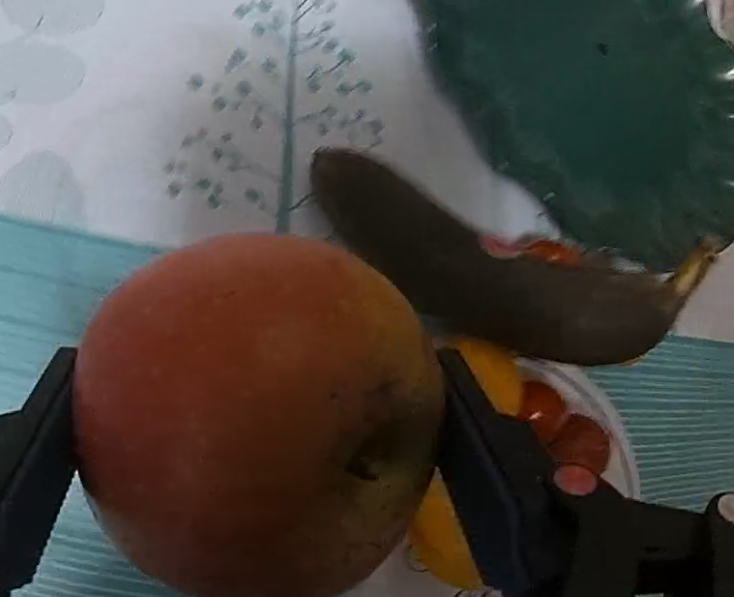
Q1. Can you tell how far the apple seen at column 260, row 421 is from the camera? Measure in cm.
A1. 8.2cm

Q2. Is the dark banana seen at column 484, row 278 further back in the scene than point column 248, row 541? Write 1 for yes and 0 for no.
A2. 1

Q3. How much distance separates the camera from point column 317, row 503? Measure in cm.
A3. 8.6cm

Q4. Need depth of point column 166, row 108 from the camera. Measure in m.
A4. 0.205m

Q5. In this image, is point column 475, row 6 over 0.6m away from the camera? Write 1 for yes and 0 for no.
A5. 0

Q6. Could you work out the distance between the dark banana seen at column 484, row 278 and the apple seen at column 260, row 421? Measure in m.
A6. 0.131m

